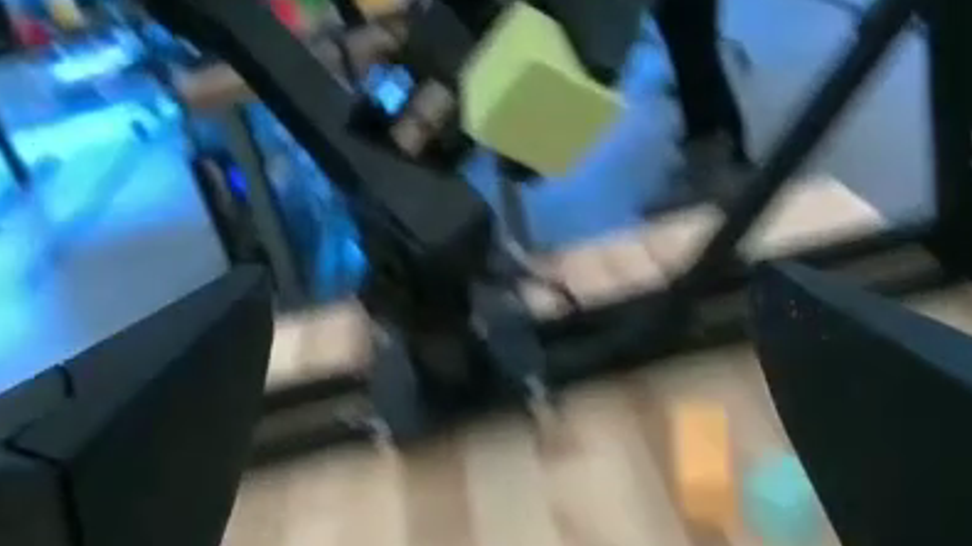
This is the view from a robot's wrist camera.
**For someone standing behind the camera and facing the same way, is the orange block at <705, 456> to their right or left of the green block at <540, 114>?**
Right

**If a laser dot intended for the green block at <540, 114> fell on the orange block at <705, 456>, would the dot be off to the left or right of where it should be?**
Right

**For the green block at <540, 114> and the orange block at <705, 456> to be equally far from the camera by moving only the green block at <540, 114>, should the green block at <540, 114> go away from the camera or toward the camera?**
Away from the camera

